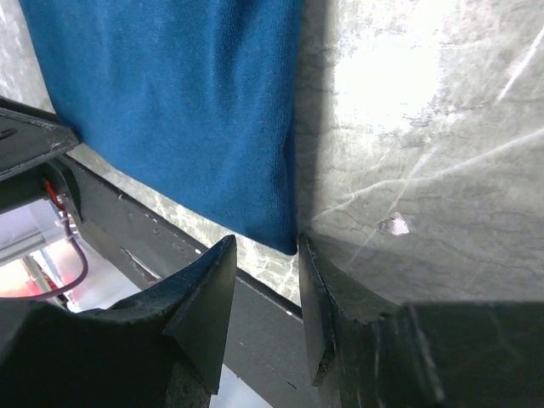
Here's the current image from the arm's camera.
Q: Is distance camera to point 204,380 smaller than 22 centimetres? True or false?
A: True
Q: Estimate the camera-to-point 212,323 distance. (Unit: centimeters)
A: 10.3
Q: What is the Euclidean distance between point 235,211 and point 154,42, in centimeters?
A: 7.8
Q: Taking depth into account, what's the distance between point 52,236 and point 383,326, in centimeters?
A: 72.3
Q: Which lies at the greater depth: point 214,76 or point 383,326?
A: point 214,76
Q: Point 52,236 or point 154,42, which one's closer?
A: point 154,42
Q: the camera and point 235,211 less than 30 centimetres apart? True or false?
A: True
